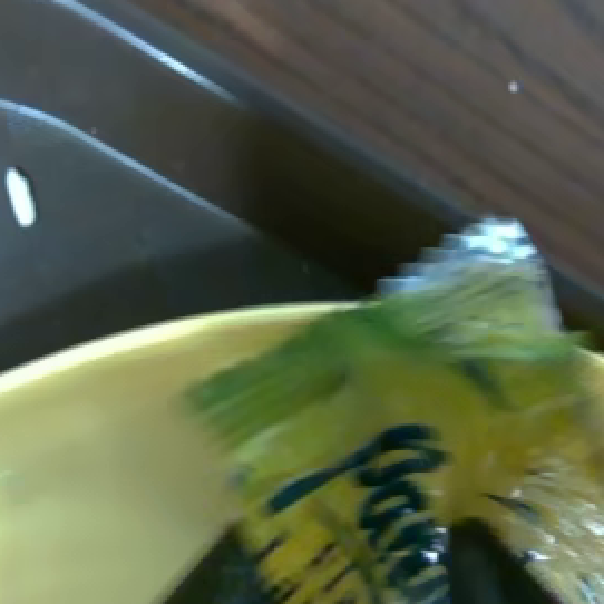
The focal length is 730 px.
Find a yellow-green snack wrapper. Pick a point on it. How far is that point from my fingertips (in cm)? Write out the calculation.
Where the fingertips would meet: at (344, 556), depth ≈ 9.5 cm
Yellow-green snack wrapper: at (402, 424), depth ≈ 8.3 cm
Forward = object depth − fingertip depth = 8.3 − 9.5 = -1.2 cm
Right of the fingertips ≈ 0.7 cm
Down from the fingertips ≈ -2.0 cm
Distance = √(forward² + right² + down²) = √((-1.2)² + 0.7² + (-2.0)²) = 2.4 cm
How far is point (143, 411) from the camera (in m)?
0.087
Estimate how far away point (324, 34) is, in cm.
10.6
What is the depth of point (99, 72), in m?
0.094
